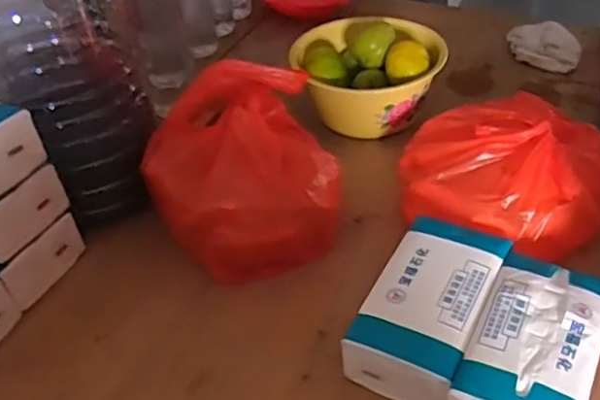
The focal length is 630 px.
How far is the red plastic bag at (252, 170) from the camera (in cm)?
62.6
